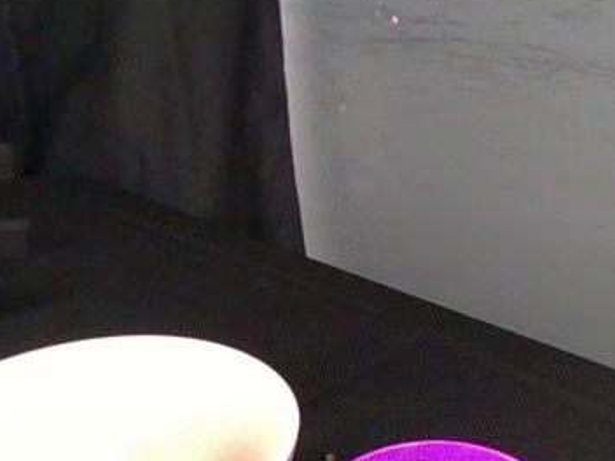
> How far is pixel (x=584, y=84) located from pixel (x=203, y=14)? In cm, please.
I'd say 47 centimetres.
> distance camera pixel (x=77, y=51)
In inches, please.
Around 34 inches.
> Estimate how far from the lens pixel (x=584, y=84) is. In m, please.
0.67 metres from the camera.
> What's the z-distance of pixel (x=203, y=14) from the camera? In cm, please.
The depth is 89 centimetres.
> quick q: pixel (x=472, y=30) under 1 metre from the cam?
Yes.
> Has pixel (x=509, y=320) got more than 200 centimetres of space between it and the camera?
No.
